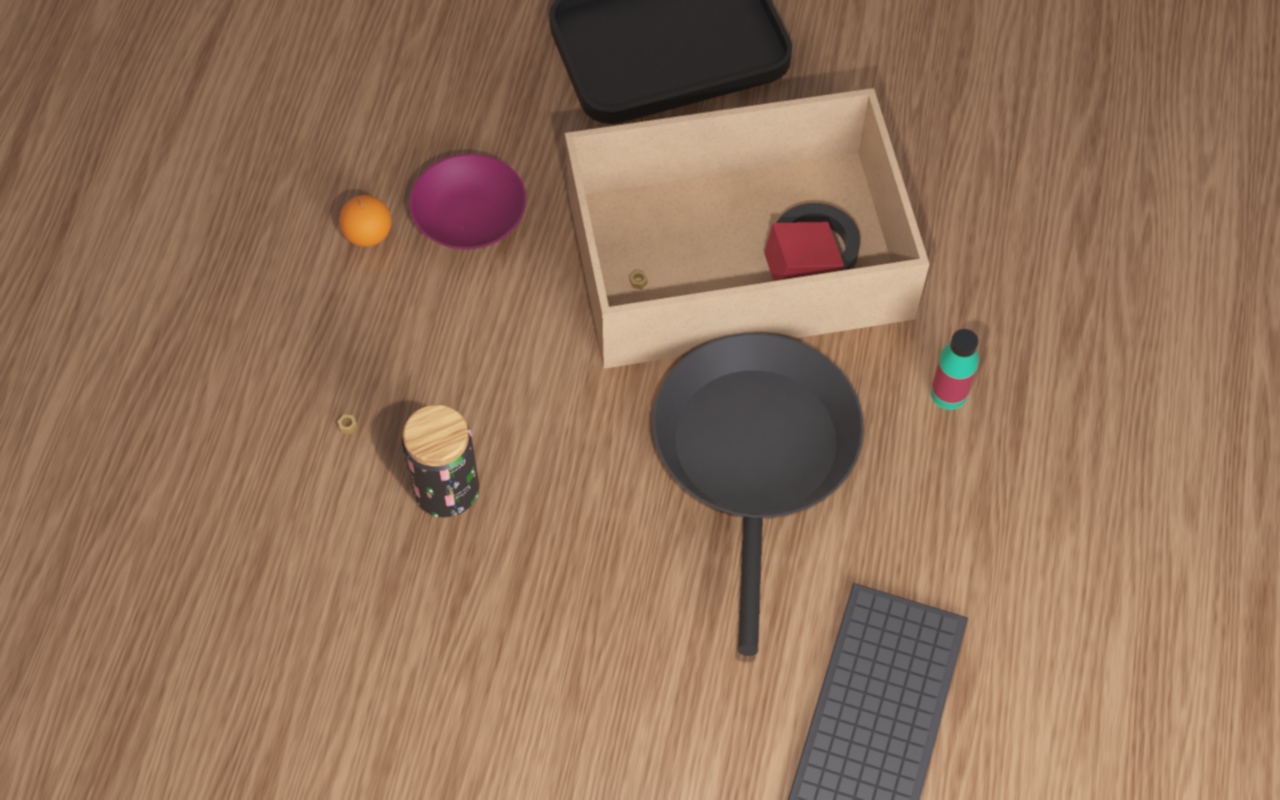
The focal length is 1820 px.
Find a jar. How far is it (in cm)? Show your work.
Position in the image: (440, 460)
Edges: (407, 468), (473, 453)
Apparent span = √((473 - 407)² + (468 - 453)²) = 68 px
True span ≈ 7.3 cm
Distance from the camera = focal length × true span / apparent span = 1820 × 7.3 / 68 = 195.4 cm
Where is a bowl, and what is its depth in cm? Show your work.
Position in the image: (468, 201)
Edges: (410, 202), (526, 202)
Apparent span = 526 - 410 = 116 px
True span ≈ 14.3 cm
Distance from the camera = focal length × true span / apparent span = 1820 × 14.3 / 116 = 224.4 cm
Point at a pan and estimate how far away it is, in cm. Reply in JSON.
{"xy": [757, 438], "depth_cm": 210.8}
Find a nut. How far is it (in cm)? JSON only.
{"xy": [349, 428], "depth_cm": 210.5}
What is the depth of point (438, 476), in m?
1.966
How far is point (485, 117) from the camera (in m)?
2.341
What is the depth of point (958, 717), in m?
1.947
